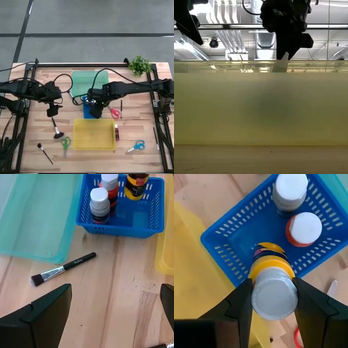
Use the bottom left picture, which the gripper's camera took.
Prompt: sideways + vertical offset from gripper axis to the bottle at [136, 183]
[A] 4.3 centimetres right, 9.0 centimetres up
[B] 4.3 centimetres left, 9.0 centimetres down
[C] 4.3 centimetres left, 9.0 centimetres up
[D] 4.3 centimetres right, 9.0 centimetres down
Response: A

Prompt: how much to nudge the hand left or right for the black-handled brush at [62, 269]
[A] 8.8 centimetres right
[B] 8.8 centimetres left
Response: B

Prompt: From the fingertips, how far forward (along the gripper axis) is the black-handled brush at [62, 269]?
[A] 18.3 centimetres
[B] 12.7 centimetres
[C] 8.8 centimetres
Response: A

